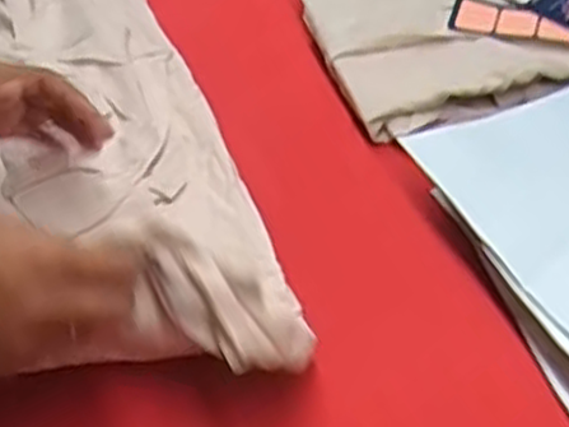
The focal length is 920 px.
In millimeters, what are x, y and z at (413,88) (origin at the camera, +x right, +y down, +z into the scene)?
(94, -92, 679)

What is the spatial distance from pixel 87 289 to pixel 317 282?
0.596ft

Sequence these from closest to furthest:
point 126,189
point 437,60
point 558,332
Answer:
point 558,332
point 126,189
point 437,60

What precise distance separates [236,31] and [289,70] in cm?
8.0

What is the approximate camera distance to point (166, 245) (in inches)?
18.40

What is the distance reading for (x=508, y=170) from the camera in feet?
1.946

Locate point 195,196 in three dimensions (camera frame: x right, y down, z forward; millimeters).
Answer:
(-62, -12, 636)

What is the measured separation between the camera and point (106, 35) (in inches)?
28.55

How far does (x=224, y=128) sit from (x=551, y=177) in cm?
24.4

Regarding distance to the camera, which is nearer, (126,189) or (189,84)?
(126,189)

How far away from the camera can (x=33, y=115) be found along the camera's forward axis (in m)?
0.620

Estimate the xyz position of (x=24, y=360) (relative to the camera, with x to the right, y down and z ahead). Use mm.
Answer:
(-123, 69, 436)

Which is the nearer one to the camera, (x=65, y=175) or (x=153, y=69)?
(x=65, y=175)

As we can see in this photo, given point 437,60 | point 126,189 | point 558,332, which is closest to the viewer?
point 558,332

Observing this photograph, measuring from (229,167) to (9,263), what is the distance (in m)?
0.274

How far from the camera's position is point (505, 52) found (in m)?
0.695

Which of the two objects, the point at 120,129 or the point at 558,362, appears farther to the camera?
the point at 120,129

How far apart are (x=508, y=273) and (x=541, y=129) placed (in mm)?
140

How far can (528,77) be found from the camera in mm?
676

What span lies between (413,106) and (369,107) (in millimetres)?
31

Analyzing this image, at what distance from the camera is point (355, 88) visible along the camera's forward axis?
0.693 m

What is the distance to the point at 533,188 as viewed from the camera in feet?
1.911

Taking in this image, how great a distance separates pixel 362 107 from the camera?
67.5cm
